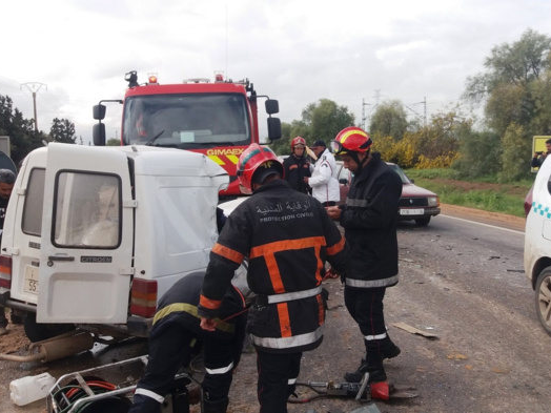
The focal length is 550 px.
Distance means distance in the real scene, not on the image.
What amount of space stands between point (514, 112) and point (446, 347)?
26260 millimetres

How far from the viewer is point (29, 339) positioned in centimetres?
537

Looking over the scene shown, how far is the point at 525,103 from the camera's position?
28085mm

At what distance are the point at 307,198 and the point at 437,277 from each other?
5.12 metres

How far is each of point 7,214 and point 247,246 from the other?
112 inches

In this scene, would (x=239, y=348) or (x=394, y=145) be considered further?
(x=394, y=145)

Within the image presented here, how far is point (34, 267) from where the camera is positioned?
15.3ft

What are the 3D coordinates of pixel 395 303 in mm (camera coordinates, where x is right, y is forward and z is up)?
(1452, 6599, -1167)

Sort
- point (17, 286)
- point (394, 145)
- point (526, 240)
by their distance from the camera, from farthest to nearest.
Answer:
point (394, 145), point (526, 240), point (17, 286)

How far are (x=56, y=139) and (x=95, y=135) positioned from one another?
46958mm

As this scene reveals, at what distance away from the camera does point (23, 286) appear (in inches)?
185

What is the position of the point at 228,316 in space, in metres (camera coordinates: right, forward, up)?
(-0.27, 3.21, -0.65)

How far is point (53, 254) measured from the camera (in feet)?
13.5

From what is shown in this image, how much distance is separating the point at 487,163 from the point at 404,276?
2305 cm

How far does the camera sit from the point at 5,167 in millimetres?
7965

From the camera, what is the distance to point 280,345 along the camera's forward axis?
3.05 meters

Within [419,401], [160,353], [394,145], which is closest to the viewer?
[160,353]

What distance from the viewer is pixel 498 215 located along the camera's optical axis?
15.5 metres

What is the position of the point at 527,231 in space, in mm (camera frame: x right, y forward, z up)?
(2571, 5585, -258)

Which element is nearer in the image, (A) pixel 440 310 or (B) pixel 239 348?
(B) pixel 239 348

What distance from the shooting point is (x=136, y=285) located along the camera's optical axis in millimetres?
4279

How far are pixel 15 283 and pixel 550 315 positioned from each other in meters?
4.90

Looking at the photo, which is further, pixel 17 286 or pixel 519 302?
pixel 519 302
